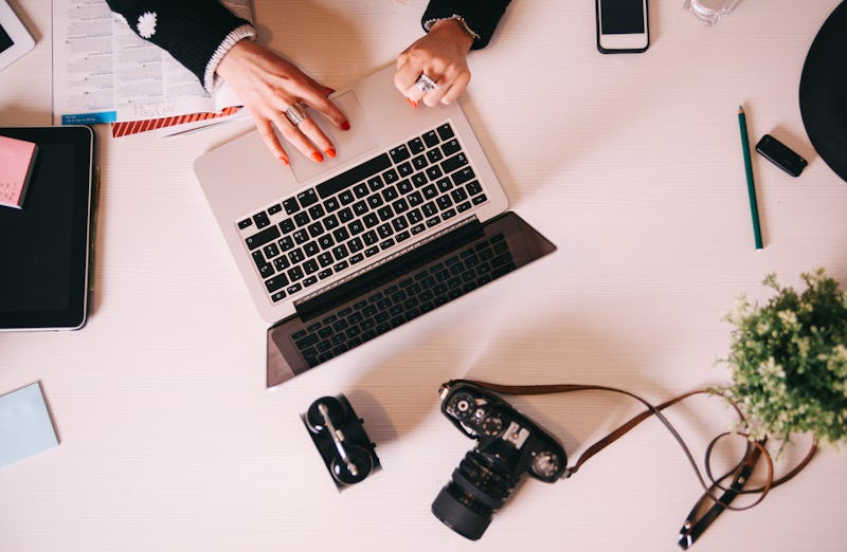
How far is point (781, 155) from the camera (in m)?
0.76
